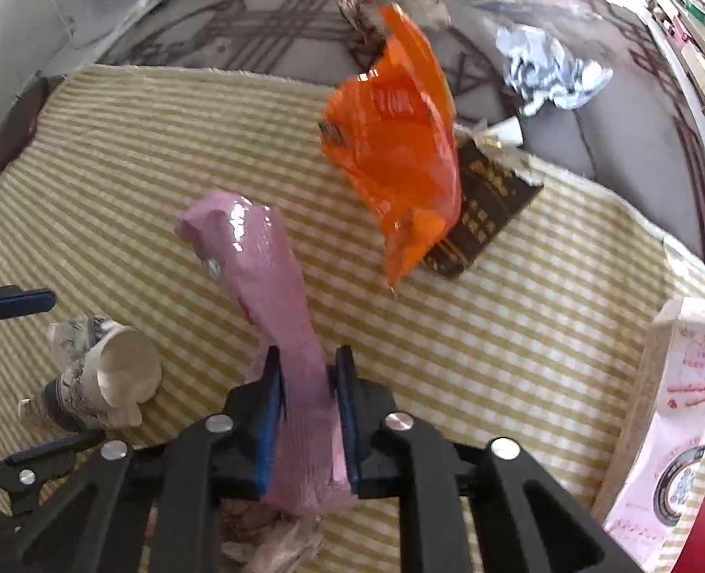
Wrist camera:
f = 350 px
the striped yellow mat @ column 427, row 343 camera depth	16.5 centimetres
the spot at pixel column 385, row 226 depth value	13.6 centimetres
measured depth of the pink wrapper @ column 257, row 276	11.4 centimetres
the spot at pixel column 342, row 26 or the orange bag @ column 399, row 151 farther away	the spot at pixel column 342, row 26
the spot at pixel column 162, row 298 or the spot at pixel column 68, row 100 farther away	the spot at pixel column 68, row 100
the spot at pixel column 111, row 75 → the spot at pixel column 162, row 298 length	29.3 centimetres
